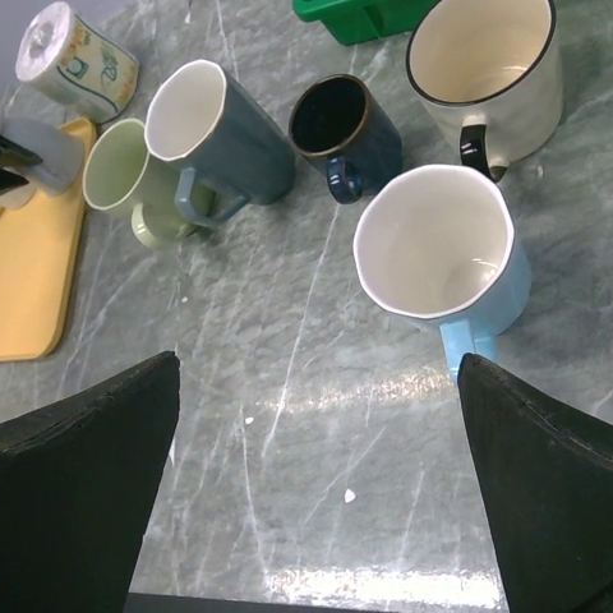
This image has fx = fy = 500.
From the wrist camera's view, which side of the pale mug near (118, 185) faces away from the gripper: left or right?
Left
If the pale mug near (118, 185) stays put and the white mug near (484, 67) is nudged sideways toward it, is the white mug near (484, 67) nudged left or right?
Left
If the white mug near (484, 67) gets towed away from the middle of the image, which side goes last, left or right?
Left
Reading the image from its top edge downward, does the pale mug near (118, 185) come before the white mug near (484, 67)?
No
